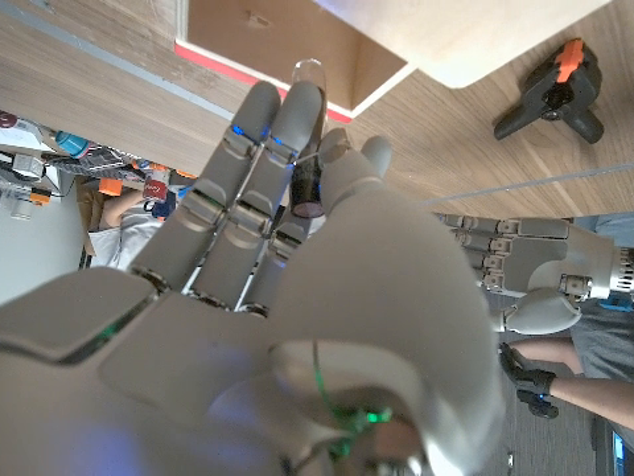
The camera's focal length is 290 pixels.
**Could you figure out which of the spot at pixel (587, 32) and the red-rimmed drawer located at (287, 46) is farther away?
A. the red-rimmed drawer located at (287, 46) B. the spot at pixel (587, 32)**
B. the spot at pixel (587, 32)

**Check which of the spot at pixel (48, 50) and the spot at pixel (91, 21) is farther from the camera.
A. the spot at pixel (48, 50) B. the spot at pixel (91, 21)**
A. the spot at pixel (48, 50)

**need distance the red-rimmed drawer located at (287, 46) to the spot at pixel (91, 21)
A. 22.0 cm B. 13.9 cm**
A. 22.0 cm

**Okay, the spot at pixel (493, 62) versus the spot at pixel (211, 91): which one's closer to the camera?
A. the spot at pixel (211, 91) B. the spot at pixel (493, 62)**
B. the spot at pixel (493, 62)

**I'd like the distance from the camera to the spot at pixel (19, 73).
A. 16.5 cm B. 34.1 cm C. 3.9 cm D. 8.0 cm**
B. 34.1 cm

**So how far is the spot at pixel (493, 62) from the spot at pixel (19, 73)?
A. 26.7 cm B. 91.2 cm C. 14.4 cm D. 49.3 cm**
D. 49.3 cm

**how far is the spot at pixel (116, 44) from the spot at pixel (48, 50) in real life
A. 8.8 cm B. 16.7 cm**
A. 8.8 cm

**How far from the camera would you say the spot at pixel (116, 44) is?
A. 58.6 cm B. 28.7 cm**
B. 28.7 cm

